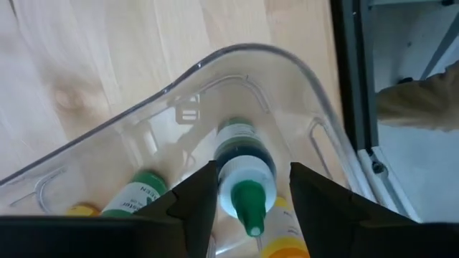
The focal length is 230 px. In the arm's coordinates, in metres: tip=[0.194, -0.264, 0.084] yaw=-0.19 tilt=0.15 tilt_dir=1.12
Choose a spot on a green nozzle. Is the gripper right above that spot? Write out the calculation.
Green nozzle: pixel (247, 192)
Spot straight below the gripper: (253, 171)
Error right in the image ≈ -0.004 m
Error up in the image ≈ -0.002 m
Image right, in the arm's axes = (cos(yaw), sin(yaw)) = (cos(-0.19), sin(-0.19)) = (0.982, -0.189)
Image up, in the arm's axes = (-sin(yaw), cos(yaw)) = (0.189, 0.982)
Move = error right · image right + error up · image up = -0.004 · (0.982, -0.189) + (-0.002) · (0.189, 0.982) = (-0.004, -0.001) m
New position = tip + move = (0.194, -0.264) + (-0.004, -0.001) = (0.190, -0.265) m
Length of the move = √((-0.004)² + (-0.001)²) = 0.004 m
Lined up (within 0.02 m)? 0.004 < 0.02, so yes
